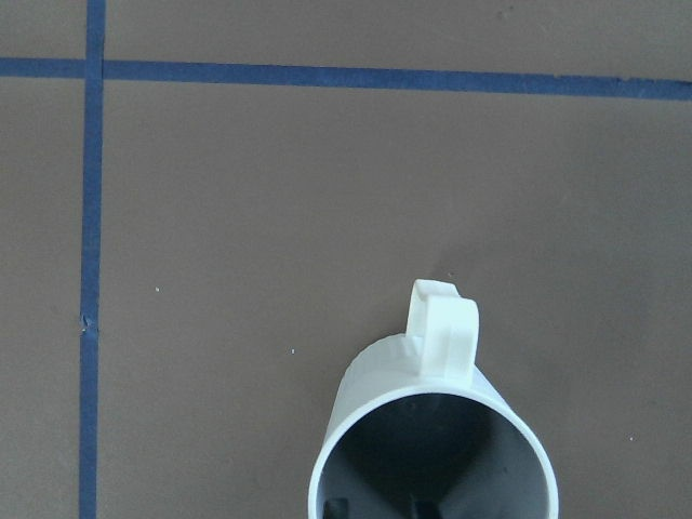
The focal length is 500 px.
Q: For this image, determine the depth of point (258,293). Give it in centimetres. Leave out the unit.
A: 26.1
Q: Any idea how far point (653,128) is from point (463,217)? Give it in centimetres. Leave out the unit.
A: 10.2
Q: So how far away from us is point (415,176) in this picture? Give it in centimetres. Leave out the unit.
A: 25.3
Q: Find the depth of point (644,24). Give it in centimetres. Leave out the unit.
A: 24.2
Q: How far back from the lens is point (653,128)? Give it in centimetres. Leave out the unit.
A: 24.5
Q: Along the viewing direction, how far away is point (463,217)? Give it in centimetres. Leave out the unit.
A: 25.3
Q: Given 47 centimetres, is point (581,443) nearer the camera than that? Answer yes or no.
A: Yes
